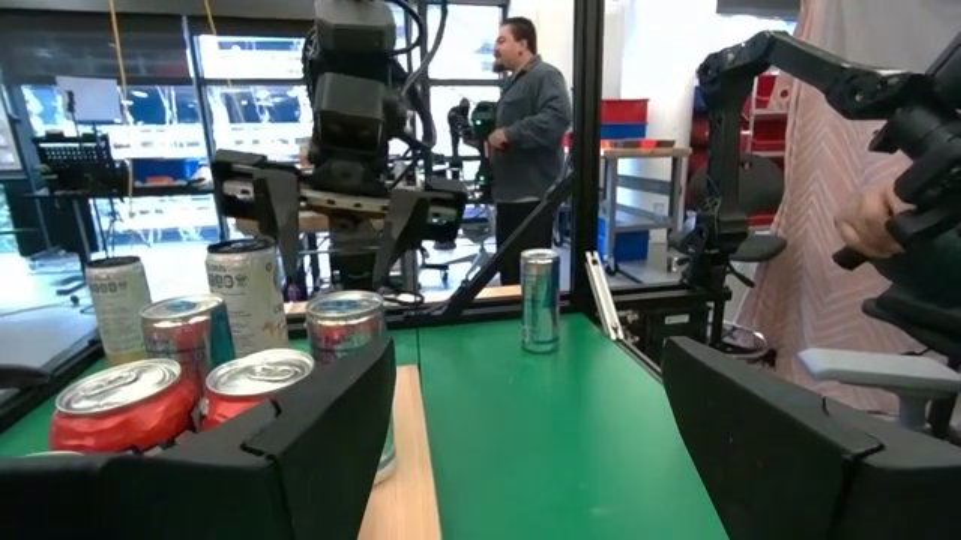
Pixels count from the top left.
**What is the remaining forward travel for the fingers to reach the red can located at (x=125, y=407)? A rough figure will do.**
About 10 cm, forward only.

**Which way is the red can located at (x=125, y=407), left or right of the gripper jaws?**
Left, that's it.

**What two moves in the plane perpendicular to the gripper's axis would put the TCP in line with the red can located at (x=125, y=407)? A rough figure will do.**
It's 19 cm left and 9 cm down in the gripper's frame.

